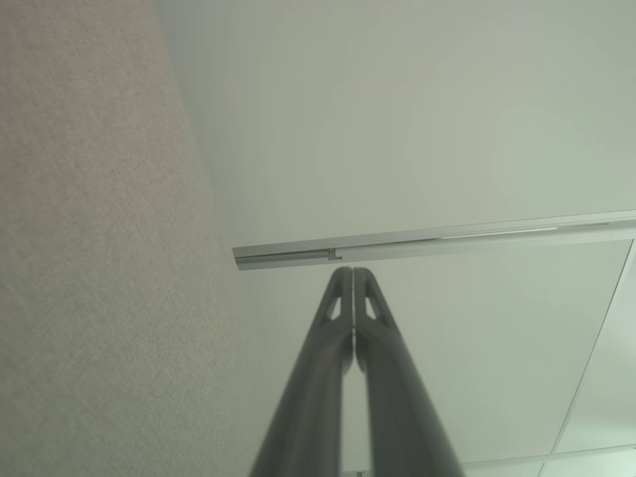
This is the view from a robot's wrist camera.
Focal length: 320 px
whether the spot at pixel <440, 342> is farther from the viewer than the spot at pixel <366, 176>
(Y/N)
Answer: Y
Check which of the spot at pixel <290, 291> and the spot at pixel <455, 77> is farther from the camera.
Answer: the spot at pixel <290, 291>
the spot at pixel <631, 219> further than 140 cm from cam
(Y/N)
Answer: N
Could you estimate how far the spot at pixel <348, 244> is from the camera? Report lengths in centimeters.
Answer: 76.9 cm
At what distance from the camera does the spot at pixel <384, 222> appear? Report lengths in centimeters.
Answer: 74.2 cm
Determine the distance from the spot at pixel <366, 176> to the spot at pixel <348, 244>. Report lengths in centimeters.
Answer: 16.7 cm
How far do you reckon the spot at pixel <455, 77> is from the spot at pixel <384, 222>? Report lengths in centimeters.
Answer: 32.6 cm
